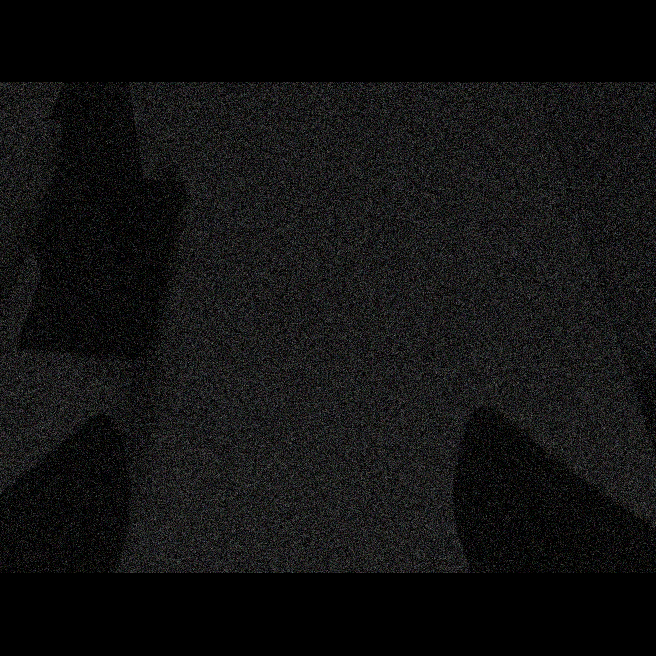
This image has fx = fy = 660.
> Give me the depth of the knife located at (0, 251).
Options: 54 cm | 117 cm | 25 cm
25 cm
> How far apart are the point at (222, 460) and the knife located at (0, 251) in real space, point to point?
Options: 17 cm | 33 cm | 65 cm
17 cm
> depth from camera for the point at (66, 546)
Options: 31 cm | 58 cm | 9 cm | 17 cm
9 cm
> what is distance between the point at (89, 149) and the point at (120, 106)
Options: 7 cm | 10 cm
7 cm
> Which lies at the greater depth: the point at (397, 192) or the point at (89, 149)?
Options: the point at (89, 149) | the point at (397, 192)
the point at (397, 192)
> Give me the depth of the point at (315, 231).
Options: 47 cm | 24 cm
47 cm
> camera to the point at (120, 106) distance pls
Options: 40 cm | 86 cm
40 cm
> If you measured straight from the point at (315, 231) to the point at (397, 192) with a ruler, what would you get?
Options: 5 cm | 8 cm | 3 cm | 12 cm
8 cm
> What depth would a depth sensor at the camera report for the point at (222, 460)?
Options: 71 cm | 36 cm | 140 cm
36 cm
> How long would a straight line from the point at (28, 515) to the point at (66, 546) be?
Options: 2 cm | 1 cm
1 cm
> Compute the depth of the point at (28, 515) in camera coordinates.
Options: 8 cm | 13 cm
8 cm
